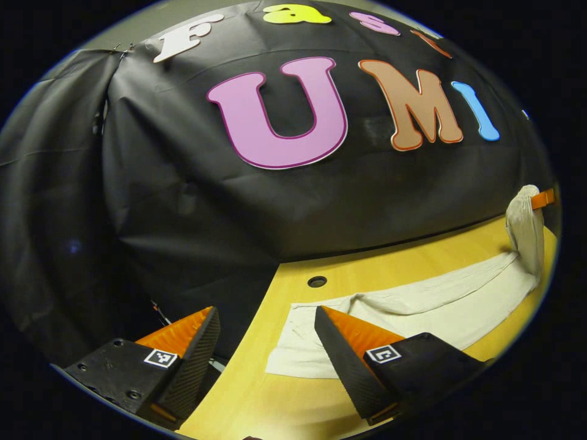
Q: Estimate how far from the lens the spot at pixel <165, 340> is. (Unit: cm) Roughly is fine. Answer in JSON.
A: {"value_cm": 7}
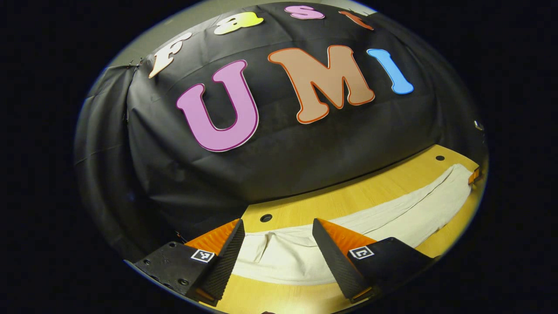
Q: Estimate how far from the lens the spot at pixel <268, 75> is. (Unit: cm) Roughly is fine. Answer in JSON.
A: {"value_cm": 35}
